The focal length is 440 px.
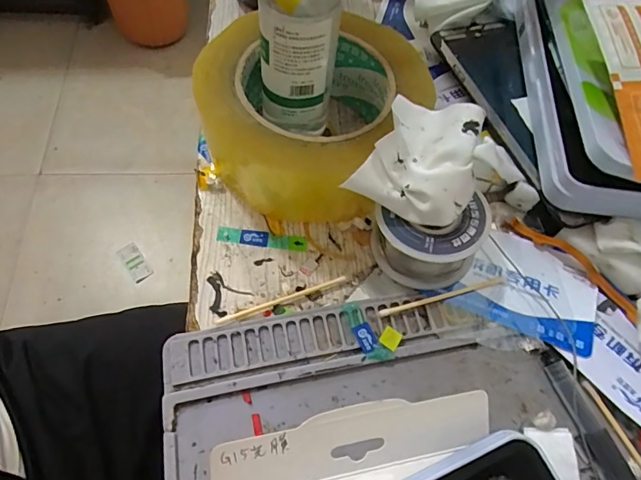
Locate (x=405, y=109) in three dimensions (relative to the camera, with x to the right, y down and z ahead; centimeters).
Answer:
(4.3, -6.6, 22.2)

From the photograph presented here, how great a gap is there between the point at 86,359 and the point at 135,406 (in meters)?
0.06

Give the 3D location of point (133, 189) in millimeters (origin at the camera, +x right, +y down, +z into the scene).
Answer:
(-466, -126, 1089)

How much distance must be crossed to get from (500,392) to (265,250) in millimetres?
133

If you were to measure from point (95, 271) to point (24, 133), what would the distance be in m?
0.52

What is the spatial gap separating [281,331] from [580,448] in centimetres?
14.3

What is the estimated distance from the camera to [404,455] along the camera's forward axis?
187mm

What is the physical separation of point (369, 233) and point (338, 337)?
63mm

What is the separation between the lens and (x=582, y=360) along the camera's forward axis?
21.1cm

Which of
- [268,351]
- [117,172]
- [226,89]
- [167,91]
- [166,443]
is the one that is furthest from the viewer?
[167,91]

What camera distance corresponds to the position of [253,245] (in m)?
0.23

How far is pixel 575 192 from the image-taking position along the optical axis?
0.748 ft

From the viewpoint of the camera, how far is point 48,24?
1.32m

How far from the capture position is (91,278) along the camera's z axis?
964 mm

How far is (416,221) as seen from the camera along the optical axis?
207 mm

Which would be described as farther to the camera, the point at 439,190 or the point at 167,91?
the point at 167,91

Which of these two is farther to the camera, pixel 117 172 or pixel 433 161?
pixel 117 172

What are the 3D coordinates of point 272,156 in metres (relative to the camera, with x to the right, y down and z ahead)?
(-0.025, -0.043, 0.226)

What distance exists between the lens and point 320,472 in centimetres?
17.9

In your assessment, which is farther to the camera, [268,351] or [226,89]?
[226,89]

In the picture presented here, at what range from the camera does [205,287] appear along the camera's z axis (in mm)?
221

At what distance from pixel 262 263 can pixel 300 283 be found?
0.075 ft

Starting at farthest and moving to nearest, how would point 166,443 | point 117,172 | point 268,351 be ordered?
1. point 117,172
2. point 268,351
3. point 166,443
